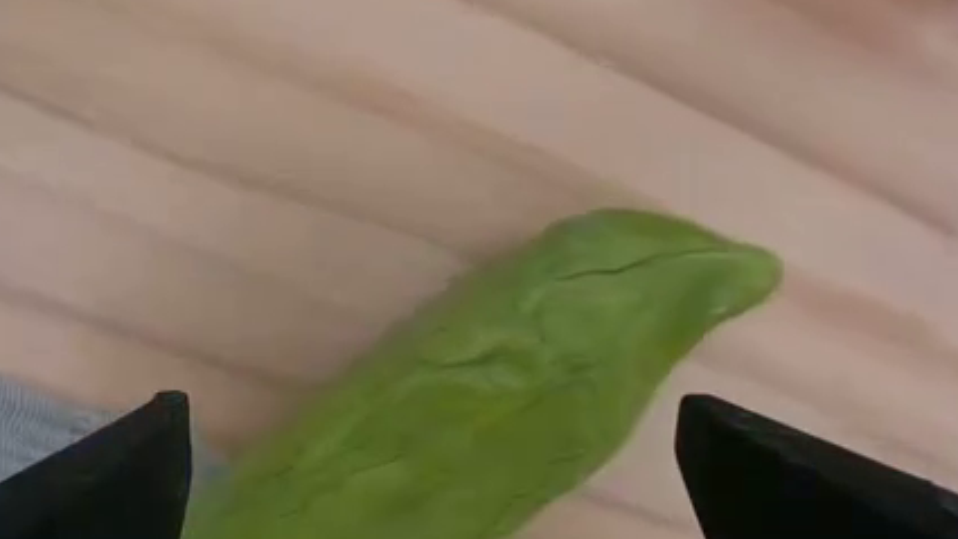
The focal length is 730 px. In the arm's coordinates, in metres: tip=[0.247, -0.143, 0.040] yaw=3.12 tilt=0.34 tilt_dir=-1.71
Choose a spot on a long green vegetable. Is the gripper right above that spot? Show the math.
Long green vegetable: pixel (451, 438)
Spot straight below the gripper: (428, 389)
Error right in the picture: about 0.005 m
Error up in the picture: about -0.010 m
Picture right, in the arm's axes = (cos(yaw), sin(yaw)) = (cos(3.12), sin(3.12)) = (-1.000, 0.022)
Picture up, in the arm's axes = (-sin(yaw), cos(yaw)) = (-0.022, -1.000)
Move = error right * picture right + error up * picture up = 0.005 * (-1.000, 0.022) + (-0.010) * (-0.022, -1.000) = (-0.005, 0.010) m
Goal = tip + move = (0.247, -0.143) + (-0.005, 0.010) = (0.242, -0.133) m
Length of the move = sqrt((-0.005)^2 + 0.010^2) = 0.011 m
Lined up (within 0.02 m)? 0.011 < 0.02, so yes
